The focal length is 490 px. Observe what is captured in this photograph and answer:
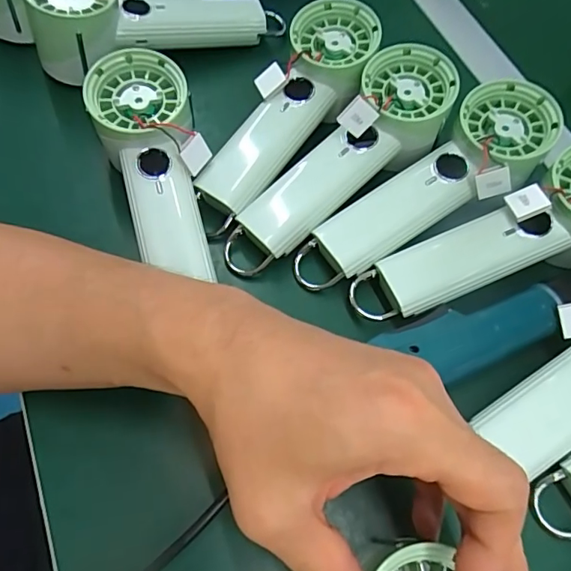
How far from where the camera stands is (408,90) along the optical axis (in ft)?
1.086

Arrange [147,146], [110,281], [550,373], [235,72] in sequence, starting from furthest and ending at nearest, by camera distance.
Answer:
[235,72] → [147,146] → [550,373] → [110,281]

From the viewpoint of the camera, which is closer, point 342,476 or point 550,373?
point 342,476

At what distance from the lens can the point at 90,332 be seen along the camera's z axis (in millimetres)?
214

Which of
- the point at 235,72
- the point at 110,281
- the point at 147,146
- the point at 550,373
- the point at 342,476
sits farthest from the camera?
the point at 235,72

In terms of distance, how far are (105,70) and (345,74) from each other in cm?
15.7

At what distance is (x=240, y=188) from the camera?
0.319 metres

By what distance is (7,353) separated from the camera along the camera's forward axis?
23.1 centimetres

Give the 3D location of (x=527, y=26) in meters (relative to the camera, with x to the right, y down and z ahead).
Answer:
(0.334, -0.358, 0.677)

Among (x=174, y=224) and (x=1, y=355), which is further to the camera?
(x=174, y=224)

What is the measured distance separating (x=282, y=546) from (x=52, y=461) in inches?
6.13

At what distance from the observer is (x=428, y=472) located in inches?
6.48

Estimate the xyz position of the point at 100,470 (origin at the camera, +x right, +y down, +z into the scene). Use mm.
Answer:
(-102, 102, 271)

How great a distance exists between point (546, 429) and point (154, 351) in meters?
0.205

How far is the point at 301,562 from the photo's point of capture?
0.180 m

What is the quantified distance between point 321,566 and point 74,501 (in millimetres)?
151

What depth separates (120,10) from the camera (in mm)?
358

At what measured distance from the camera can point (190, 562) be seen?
9.96 inches

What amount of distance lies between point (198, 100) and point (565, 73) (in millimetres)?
678

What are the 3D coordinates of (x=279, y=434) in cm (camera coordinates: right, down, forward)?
(-0.2, 5.3, 17.3)

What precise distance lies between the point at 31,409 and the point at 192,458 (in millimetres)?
94

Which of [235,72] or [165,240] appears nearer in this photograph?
[165,240]

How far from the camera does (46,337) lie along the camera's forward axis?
22.3 centimetres
